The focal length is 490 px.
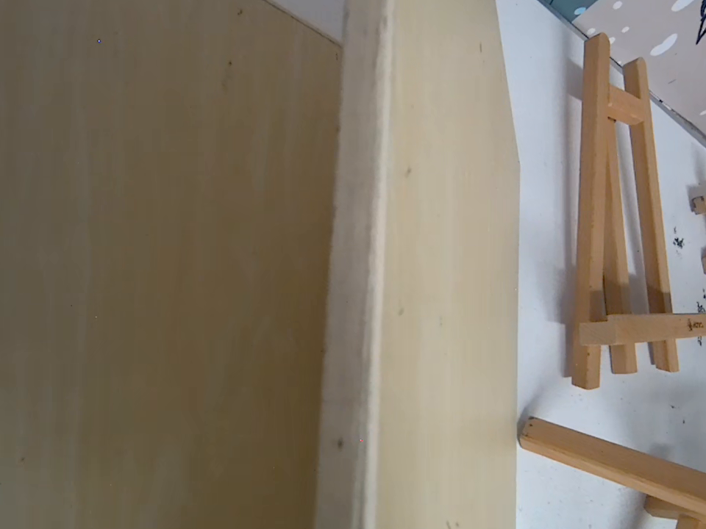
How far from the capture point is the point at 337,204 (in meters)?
0.070

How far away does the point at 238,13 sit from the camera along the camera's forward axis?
24.7 centimetres

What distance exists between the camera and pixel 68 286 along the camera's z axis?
0.605 ft

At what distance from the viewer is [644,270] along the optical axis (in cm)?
48.7

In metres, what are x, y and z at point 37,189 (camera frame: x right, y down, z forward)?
(-0.113, -0.024, 0.185)

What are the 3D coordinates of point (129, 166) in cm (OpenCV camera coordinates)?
(-8.8, -3.5, 20.5)

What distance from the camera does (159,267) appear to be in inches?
8.03

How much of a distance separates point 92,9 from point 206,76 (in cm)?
4.6

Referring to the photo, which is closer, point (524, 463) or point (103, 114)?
point (103, 114)

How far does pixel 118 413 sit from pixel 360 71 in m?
0.162

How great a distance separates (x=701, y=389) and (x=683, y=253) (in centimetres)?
14.4

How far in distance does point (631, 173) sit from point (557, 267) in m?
0.173

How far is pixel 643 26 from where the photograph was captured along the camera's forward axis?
52.4cm

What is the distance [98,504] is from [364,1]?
0.590ft

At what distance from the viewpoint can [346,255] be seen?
6.8cm

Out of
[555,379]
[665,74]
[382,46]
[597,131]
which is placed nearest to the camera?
[382,46]

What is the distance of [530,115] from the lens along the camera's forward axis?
16.05 inches

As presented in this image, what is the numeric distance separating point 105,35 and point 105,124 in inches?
1.36

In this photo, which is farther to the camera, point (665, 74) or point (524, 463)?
point (665, 74)

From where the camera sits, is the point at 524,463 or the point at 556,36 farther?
the point at 556,36

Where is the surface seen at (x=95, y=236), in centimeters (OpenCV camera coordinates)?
(-9.7, -0.9, 19.3)

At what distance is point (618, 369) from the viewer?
420 millimetres

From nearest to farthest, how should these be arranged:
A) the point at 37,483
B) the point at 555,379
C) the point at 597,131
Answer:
the point at 37,483 → the point at 555,379 → the point at 597,131
